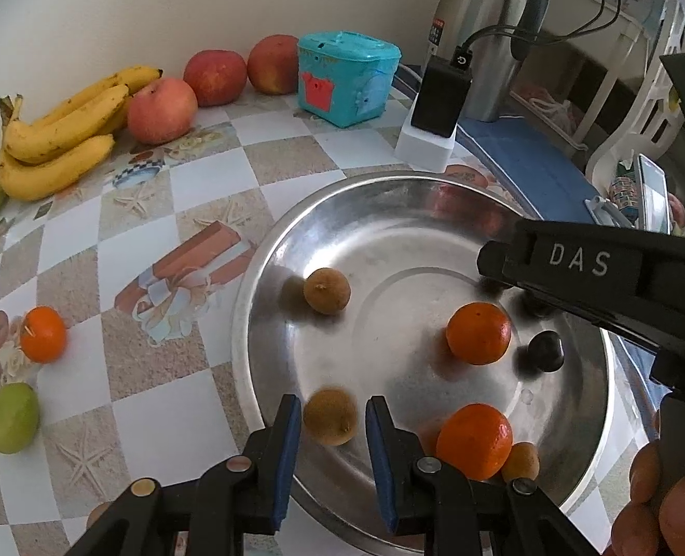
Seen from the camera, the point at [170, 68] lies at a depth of 0.302 meters.
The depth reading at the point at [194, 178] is 0.233 meters.
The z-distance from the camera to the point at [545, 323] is 0.196 meters.
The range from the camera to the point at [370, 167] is 0.262 meters.
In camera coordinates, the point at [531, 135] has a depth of 0.375 meters.
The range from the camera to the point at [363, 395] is 0.160 meters.
